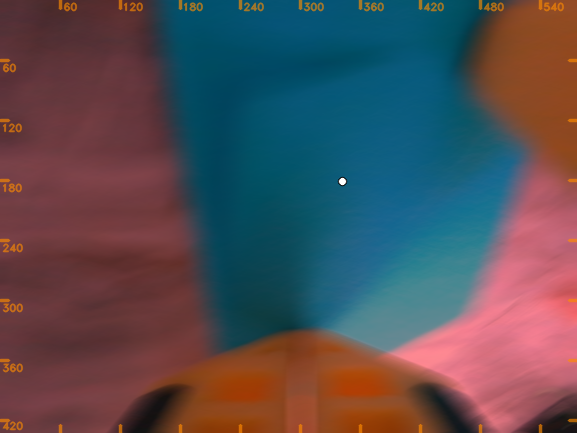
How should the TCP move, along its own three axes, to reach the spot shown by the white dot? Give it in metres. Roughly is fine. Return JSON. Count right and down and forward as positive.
{"right_m": 0.01, "down_m": -0.05, "forward_m": 0.00}
